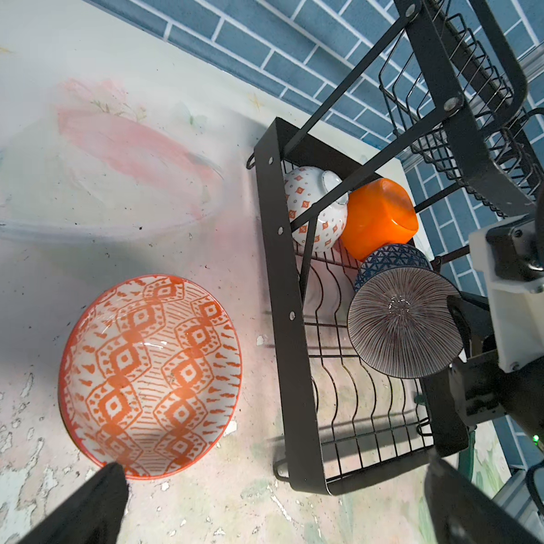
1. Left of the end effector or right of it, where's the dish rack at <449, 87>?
Right, no doubt.
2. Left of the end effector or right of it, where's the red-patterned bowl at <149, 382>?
Left, no doubt.
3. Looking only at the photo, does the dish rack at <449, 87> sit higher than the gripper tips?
Yes.
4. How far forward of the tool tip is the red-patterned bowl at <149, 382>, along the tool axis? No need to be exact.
Estimated 5 in.
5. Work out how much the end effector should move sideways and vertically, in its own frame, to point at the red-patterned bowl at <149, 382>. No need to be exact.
Move the gripper 4 in to the left and 3 in down.
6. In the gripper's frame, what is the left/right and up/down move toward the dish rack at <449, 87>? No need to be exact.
Aligning the claw with the dish rack at <449, 87> in the gripper's frame takes 5 in to the right and 4 in up.
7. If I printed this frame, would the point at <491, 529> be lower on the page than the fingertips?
Yes.
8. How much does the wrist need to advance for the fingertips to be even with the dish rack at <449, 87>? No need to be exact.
About 7 in.
